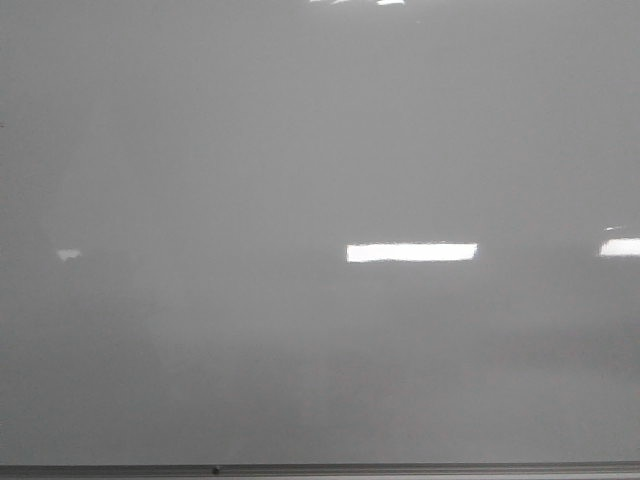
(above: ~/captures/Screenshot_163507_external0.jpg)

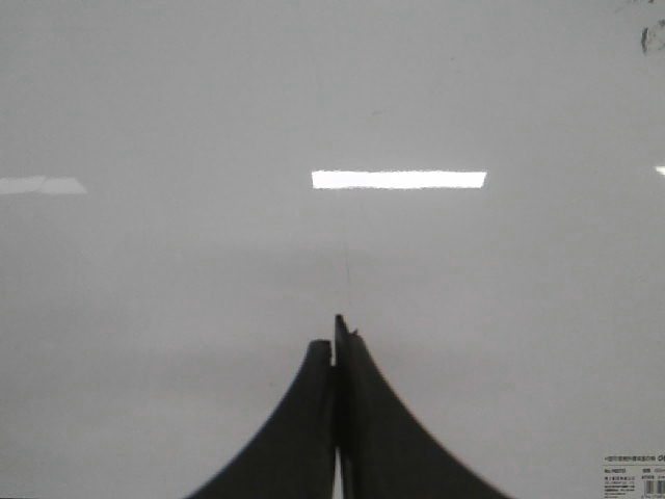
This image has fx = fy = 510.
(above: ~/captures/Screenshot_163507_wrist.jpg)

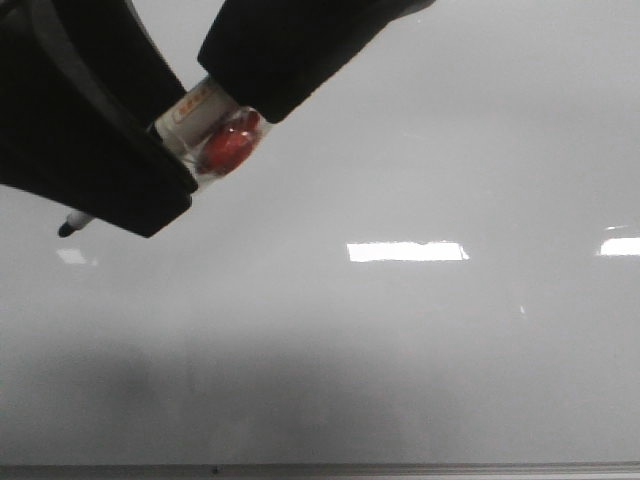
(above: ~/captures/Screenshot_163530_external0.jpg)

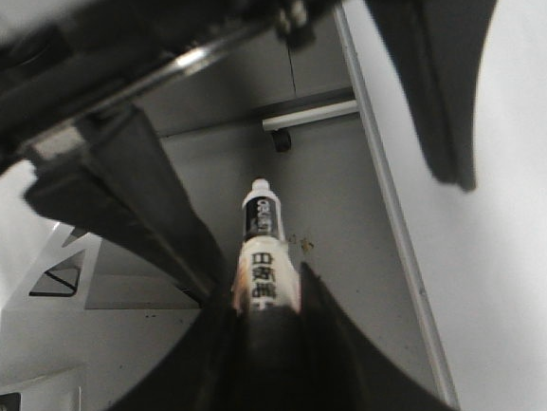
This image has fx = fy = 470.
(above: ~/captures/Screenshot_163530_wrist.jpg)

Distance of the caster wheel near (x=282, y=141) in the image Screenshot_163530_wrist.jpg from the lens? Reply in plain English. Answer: Its depth is about 1312 millimeters.
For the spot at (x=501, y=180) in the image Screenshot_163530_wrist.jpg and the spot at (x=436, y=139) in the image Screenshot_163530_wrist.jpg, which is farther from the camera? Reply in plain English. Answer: The spot at (x=501, y=180) in the image Screenshot_163530_wrist.jpg, I'd say.
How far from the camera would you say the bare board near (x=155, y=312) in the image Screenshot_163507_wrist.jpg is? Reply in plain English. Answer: The depth is 327 millimeters.
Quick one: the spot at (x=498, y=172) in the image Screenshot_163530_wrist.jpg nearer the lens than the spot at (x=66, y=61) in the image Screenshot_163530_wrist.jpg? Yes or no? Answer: No
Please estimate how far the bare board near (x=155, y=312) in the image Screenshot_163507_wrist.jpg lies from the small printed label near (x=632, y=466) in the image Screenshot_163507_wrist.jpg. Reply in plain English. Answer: Around 313 millimeters, point to point.
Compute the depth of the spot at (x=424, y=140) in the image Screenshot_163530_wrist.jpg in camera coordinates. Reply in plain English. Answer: 149 millimeters from the camera.
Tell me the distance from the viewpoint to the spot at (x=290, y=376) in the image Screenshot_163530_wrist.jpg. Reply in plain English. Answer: 79 millimeters from the camera.
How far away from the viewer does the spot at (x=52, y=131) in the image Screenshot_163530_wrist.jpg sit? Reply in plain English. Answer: Its depth is about 133 millimeters.
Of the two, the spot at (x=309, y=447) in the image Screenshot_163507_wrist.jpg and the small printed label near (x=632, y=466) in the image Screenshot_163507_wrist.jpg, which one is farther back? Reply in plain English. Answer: The small printed label near (x=632, y=466) in the image Screenshot_163507_wrist.jpg lies farther out.
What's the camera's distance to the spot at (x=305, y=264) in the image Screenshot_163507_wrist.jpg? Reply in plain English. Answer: Somewhere near 318 millimeters.
